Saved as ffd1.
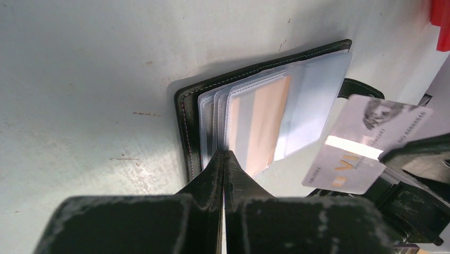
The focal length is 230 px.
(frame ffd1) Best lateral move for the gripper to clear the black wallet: left.
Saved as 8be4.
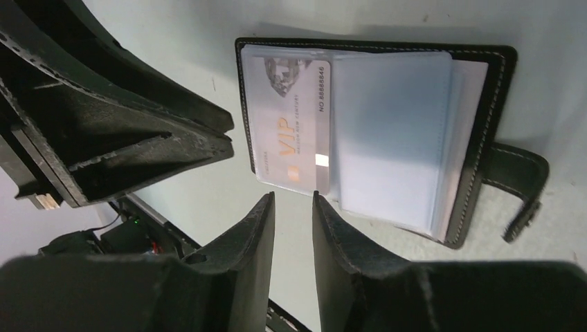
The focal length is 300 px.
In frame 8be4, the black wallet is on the right.
